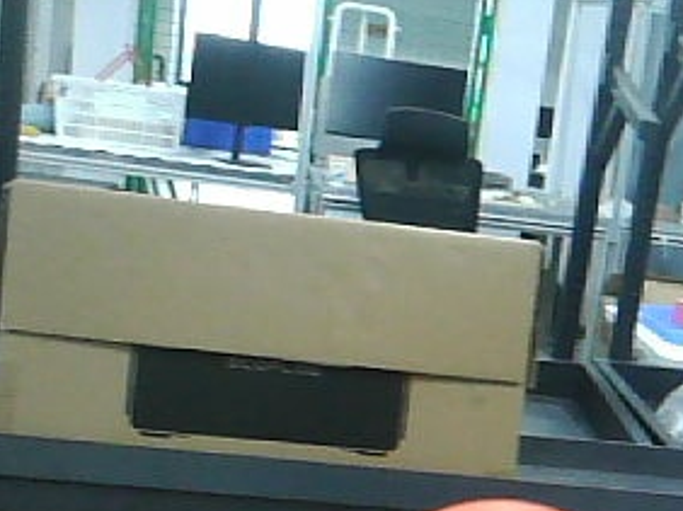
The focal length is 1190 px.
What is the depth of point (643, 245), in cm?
194.0
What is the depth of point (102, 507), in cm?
98.4
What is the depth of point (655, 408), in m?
1.789
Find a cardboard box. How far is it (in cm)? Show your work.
Location: (175, 325)
Edges: (2, 305), (527, 363)
Apparent span = √((527 − 2)² + (363 − 305)²) = 528 px
Actual span ≈ 43.0 cm
Depth = focal length × actual span / apparent span = 1190 × 43.0 / 528 = 96.9 cm
